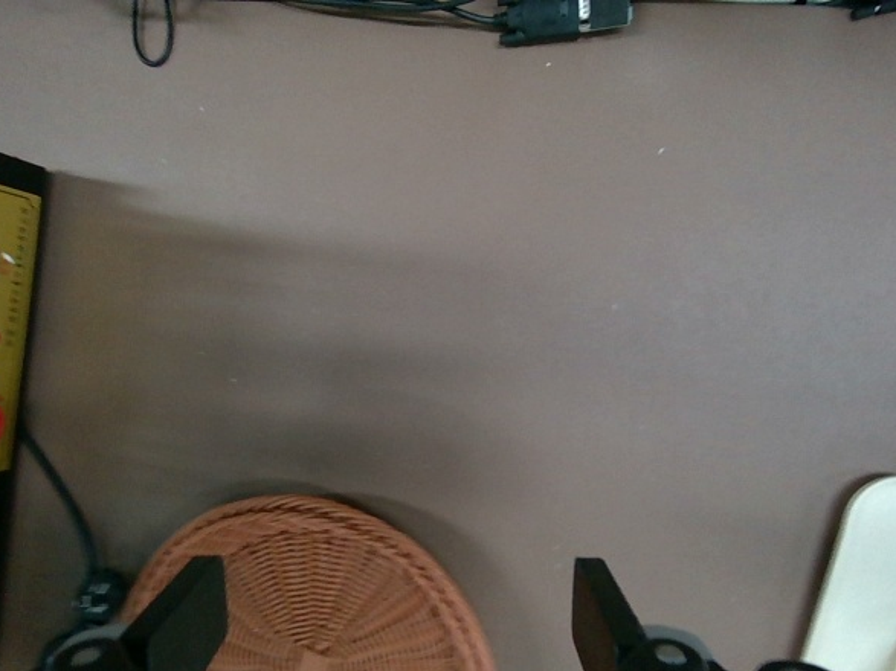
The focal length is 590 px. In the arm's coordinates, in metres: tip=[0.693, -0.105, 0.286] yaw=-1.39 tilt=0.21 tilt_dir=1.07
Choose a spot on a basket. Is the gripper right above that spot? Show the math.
Basket: at (354, 636)
Going straight down, the gripper lands at: (494, 431)
Offset right in the image ≈ -0.108 m
Offset up in the image ≈ -0.159 m
Image right, in the arm's axes = (cos(yaw), sin(yaw)) = (cos(-1.39), sin(-1.39)) = (0.180, -0.984)
Image up, in the arm's axes = (-sin(yaw), cos(yaw)) = (0.984, 0.180)
Move = offset right × image right + offset up × image up = -0.108 × (0.180, -0.984) + (-0.159) × (0.984, 0.180) = (-0.176, 0.078) m
New position = tip + move = (0.693, -0.105) + (-0.176, 0.078) = (0.517, -0.027) m
Distance to move = √((-0.176)² + 0.078²) = 0.193 m
Lined up (within 0.02 m)? 0.193 ≥ 0.02, so no
